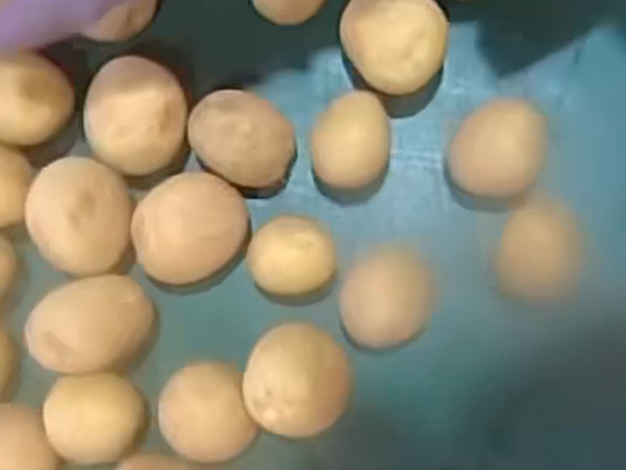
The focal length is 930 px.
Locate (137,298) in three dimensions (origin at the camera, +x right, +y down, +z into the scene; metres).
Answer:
(-0.085, 0.031, 0.469)

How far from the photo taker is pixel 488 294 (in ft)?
1.69

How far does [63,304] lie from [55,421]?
0.194 feet

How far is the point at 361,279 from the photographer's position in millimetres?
462

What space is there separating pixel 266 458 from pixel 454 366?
11.2 cm

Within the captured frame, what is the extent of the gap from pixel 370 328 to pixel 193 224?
100 millimetres

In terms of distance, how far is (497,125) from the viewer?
0.46m

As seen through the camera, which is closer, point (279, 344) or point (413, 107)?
point (279, 344)

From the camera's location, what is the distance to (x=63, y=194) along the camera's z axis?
471 millimetres

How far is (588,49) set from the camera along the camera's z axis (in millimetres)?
504

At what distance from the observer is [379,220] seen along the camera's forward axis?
1.715 feet

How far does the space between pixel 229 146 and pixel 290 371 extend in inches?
4.66

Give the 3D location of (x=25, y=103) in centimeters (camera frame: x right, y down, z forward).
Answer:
(-14.1, -6.6, 47.8)

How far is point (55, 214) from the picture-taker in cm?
46.9

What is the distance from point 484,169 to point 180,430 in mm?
194

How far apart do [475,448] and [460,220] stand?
12.5 cm

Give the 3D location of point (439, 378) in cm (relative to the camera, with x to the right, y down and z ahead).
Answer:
(6.9, 7.9, 50.8)

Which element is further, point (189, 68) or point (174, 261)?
point (189, 68)

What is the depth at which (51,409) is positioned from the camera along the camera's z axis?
0.47 m

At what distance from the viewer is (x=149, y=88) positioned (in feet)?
1.58

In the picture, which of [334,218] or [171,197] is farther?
[334,218]
